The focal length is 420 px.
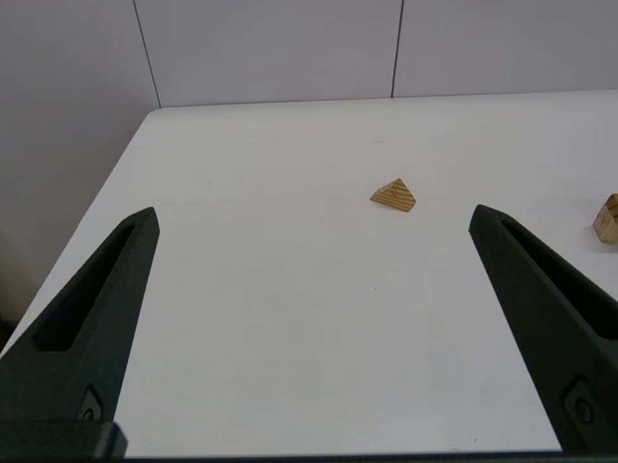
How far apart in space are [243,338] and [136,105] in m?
0.55

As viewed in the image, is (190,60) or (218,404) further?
(190,60)

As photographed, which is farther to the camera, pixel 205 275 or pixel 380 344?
pixel 205 275

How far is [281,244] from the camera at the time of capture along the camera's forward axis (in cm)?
43.7

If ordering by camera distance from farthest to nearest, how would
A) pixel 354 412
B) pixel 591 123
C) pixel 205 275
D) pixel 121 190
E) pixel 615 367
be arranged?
pixel 591 123
pixel 121 190
pixel 205 275
pixel 354 412
pixel 615 367

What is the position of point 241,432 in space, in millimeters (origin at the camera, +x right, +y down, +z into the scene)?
(-48, 140, 285)

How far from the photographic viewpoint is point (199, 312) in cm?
36.6

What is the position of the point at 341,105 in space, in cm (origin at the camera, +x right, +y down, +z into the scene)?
(5.4, -21.3, 70.5)

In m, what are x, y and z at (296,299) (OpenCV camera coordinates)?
(-0.012, 0.062, 0.378)

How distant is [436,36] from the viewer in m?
0.66

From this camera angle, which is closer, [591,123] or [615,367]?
[615,367]

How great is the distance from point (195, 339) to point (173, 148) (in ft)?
1.14

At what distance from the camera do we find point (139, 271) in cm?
10.3

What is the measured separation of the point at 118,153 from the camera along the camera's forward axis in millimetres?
778

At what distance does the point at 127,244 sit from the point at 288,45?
0.64m

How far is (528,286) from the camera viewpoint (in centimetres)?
9.8

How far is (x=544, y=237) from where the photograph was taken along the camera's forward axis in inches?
17.35

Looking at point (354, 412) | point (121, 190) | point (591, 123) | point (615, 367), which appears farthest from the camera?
point (591, 123)

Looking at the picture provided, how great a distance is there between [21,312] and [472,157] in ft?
4.20

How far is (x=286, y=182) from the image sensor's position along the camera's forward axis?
525 mm

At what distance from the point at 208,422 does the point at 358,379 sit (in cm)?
11.5

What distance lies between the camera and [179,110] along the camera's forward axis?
27.85 inches

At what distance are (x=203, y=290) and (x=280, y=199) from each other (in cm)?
15.9
